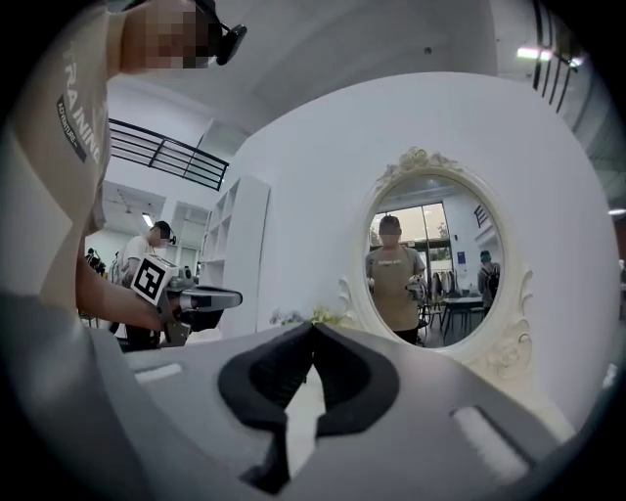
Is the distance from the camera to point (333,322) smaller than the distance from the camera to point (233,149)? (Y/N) Y
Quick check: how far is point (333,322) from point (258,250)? ~764mm
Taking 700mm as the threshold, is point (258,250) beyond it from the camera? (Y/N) Y
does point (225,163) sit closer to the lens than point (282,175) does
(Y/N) N
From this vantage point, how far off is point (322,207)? ~741mm
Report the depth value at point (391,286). ~467mm
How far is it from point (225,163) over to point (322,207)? ~3797mm
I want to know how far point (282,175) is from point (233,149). ~4670mm
